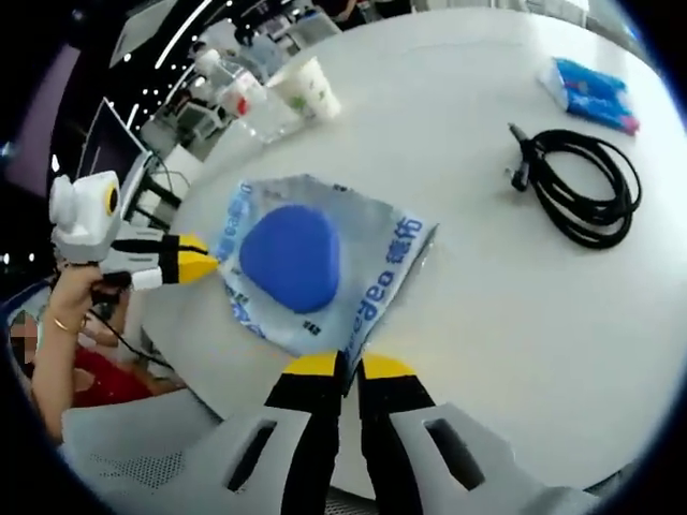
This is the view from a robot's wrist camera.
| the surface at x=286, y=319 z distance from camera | 15 cm |
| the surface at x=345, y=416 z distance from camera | 11 cm |
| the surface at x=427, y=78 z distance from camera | 21 cm |
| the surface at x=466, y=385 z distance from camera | 9 cm |
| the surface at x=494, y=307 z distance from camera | 10 cm |
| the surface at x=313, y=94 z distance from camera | 21 cm |
